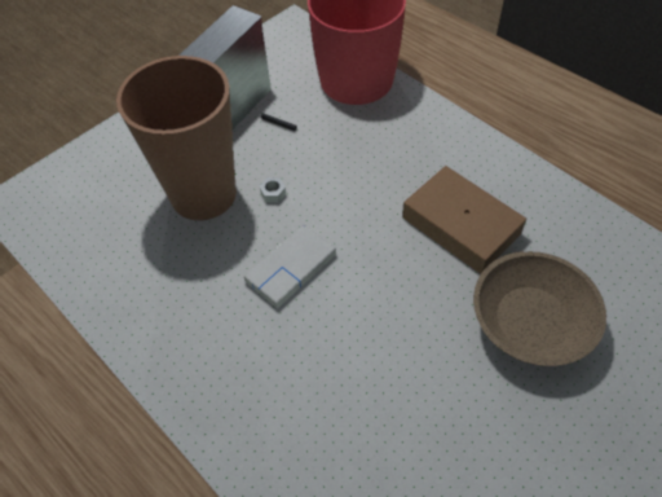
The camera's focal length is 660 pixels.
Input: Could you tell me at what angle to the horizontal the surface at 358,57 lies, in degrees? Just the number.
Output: 87
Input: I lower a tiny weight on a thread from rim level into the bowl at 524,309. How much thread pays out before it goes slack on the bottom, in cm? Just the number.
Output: 1.9
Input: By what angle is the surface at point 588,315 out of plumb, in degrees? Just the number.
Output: 40
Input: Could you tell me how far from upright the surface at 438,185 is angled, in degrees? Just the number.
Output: 90
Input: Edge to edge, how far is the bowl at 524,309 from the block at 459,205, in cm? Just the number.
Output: 0.7
